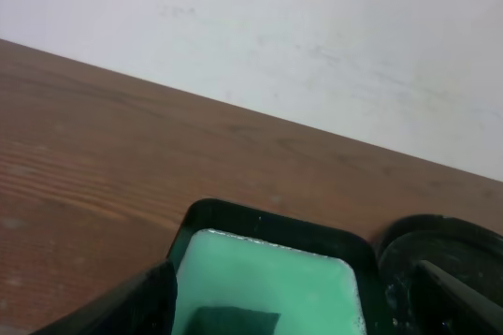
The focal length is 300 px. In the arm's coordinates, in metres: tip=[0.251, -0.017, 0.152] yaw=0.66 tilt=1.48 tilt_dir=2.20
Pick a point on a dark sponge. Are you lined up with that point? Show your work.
Dark sponge: at (237, 321)
Spot straight below the gripper: below the image
Error right in the image ≈ 0.007 m
Error up in the image ≈ 0.078 m
Image right, in the arm's axes = (cos(yaw), sin(yaw)) = (cos(0.66), sin(0.66)) = (0.790, 0.613)
Image up, in the arm's axes = (-sin(yaw), cos(yaw)) = (-0.613, 0.790)
Move = error right × image right + error up × image up = 0.007 × (0.790, 0.613) + 0.078 × (-0.613, 0.790) = (-0.042, 0.066) m
Target = tip + move = (0.251, -0.017) + (-0.042, 0.066) = (0.209, 0.049) m
Length of the move = √((-0.042)² + 0.066²) = 0.078 m
Lined up (within 0.02 m)? 0.078 ≥ 0.02, so no
